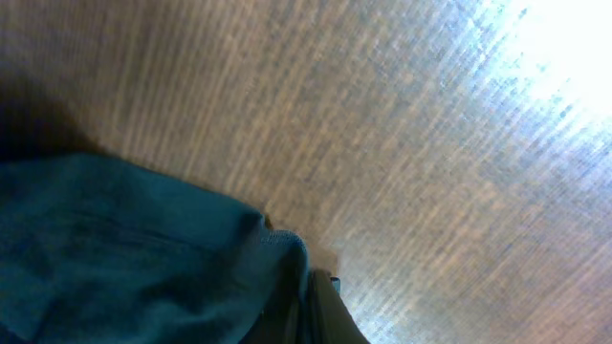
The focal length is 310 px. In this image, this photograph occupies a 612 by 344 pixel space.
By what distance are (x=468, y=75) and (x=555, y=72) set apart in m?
0.021

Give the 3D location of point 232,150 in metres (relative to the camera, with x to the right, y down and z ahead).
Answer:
(-0.021, -0.006, 0.091)

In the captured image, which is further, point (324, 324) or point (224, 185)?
point (224, 185)

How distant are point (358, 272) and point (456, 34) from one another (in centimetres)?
7.7

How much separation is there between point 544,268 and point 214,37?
122mm

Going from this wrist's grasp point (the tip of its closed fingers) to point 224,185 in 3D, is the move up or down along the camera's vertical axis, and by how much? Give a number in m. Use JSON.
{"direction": "up", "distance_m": 0.030}

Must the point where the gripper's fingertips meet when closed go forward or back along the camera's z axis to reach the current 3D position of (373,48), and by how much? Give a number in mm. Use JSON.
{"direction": "back", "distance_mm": 17}

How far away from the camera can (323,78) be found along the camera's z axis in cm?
8.1

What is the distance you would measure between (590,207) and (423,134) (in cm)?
5.5

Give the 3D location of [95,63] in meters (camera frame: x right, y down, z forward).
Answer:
(-0.057, -0.030, 0.084)

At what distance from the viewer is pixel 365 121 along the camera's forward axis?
0.278ft

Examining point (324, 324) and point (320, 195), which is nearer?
point (324, 324)

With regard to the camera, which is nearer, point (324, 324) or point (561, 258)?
point (324, 324)

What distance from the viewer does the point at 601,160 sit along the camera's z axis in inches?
3.30

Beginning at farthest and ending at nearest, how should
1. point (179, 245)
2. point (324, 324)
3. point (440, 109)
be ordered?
point (179, 245), point (440, 109), point (324, 324)

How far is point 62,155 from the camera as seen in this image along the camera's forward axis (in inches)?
3.71

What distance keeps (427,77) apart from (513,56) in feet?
0.067

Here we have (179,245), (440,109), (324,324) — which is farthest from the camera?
(179,245)

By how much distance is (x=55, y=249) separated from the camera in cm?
10.5

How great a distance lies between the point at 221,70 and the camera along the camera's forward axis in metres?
0.083

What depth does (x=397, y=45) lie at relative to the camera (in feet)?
0.252

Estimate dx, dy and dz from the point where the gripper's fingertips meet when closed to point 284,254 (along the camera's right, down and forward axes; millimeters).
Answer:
(-6, -7, 8)

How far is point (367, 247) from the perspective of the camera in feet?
0.331

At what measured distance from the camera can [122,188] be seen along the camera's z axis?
9.6 centimetres

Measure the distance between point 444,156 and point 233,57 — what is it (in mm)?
63

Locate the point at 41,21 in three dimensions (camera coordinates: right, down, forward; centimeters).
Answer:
(-6.9, -3.9, 8.1)

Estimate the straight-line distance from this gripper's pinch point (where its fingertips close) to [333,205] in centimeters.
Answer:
2.6
